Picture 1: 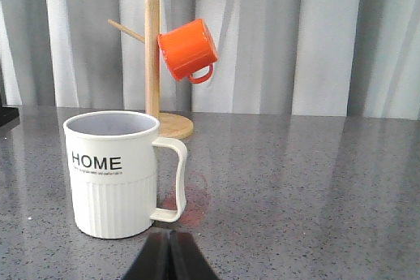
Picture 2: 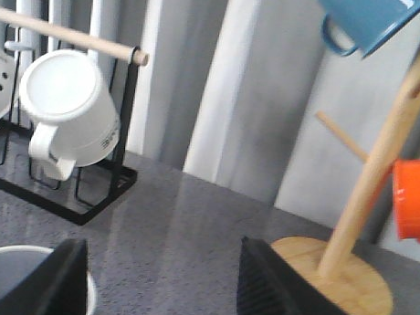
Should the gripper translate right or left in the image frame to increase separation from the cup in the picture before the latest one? right
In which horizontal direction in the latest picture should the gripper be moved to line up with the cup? left
